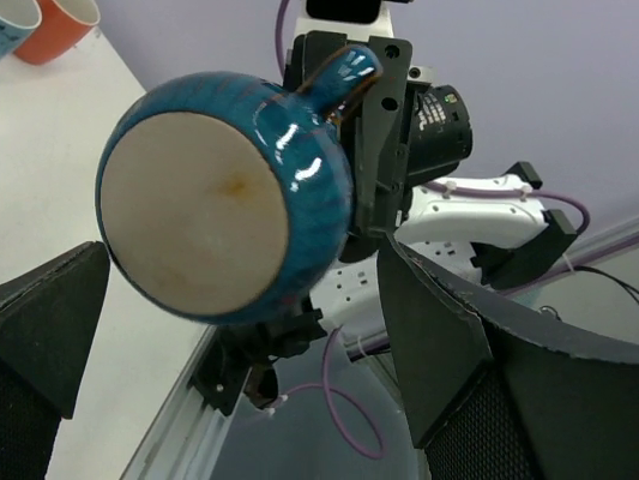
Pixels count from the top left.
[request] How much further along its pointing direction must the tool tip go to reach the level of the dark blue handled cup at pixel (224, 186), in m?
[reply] around 0.011 metres
